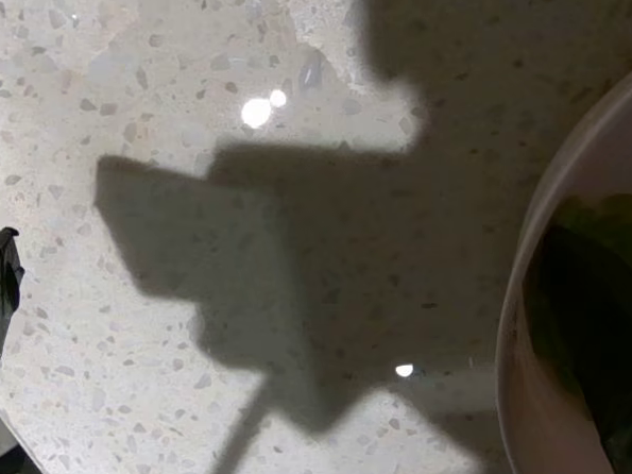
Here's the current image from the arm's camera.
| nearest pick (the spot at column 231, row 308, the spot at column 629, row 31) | spot at column 629, row 31 |
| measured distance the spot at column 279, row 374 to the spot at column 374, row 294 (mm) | 29 |
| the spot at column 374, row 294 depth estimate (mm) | 150 |
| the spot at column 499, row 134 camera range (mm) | 138 |
